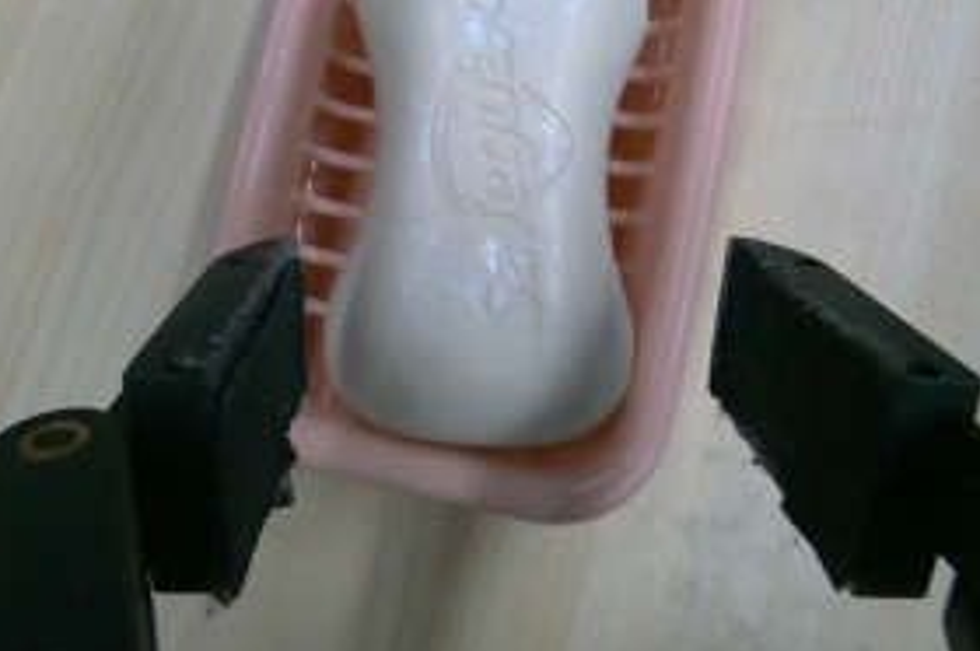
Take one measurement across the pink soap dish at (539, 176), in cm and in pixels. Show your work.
Actual span: about 8.5 cm
Edges: (245, 123), (710, 207)
Span in pixels = sqrt((710 - 245)^2 + (207 - 123)^2) = 473 px
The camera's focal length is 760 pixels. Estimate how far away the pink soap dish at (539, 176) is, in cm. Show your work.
Depth = focal length * actual span / span in pixels = 760 * 8.5 / 473 = 13.7 cm
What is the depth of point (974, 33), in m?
0.17
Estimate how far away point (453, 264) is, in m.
0.12
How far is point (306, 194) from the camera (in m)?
0.15
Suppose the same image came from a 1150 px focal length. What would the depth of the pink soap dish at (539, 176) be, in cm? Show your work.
Depth = focal length * actual span / span in pixels = 1150 * 8.5 / 473 = 20.7 cm
